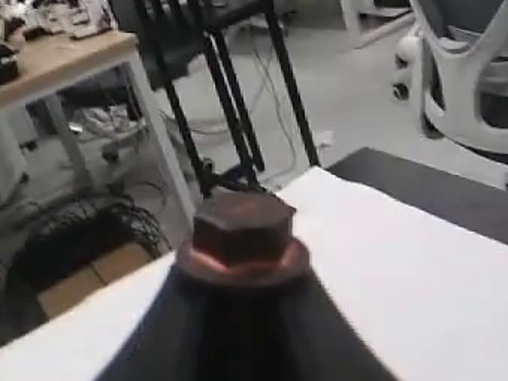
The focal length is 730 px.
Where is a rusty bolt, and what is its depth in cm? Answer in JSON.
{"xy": [242, 227], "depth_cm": 10.4}
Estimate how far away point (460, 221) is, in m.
0.66
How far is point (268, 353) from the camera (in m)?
0.10
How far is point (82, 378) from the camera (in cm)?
60.6
